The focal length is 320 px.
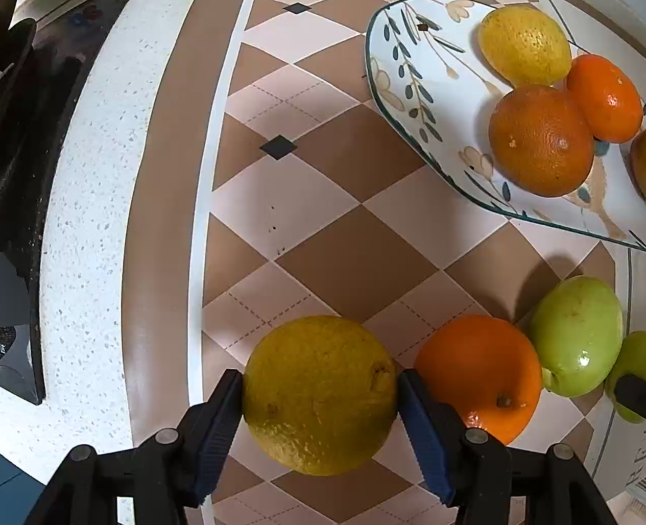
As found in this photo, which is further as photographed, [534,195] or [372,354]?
[534,195]

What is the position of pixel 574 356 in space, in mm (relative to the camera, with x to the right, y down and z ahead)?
(111, 38, 100)

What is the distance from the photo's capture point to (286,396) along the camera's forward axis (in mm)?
87

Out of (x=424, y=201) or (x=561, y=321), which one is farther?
(x=424, y=201)

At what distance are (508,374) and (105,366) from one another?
0.21 metres

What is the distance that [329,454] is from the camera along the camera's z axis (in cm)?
8.3

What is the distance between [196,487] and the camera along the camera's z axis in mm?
55

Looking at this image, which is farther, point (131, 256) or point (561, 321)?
point (131, 256)

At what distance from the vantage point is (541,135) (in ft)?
0.32

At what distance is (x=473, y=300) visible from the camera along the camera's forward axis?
14.6 centimetres

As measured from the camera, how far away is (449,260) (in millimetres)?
148

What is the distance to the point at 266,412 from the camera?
0.09m

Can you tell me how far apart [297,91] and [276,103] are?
0.01 m

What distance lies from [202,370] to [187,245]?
0.07 meters

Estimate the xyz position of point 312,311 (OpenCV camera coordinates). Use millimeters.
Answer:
(-5, 23, 147)

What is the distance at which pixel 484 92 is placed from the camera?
0.490 feet

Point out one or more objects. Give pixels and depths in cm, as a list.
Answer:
- lemon (321, 394): 8.6 cm

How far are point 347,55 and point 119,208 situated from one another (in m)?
0.16
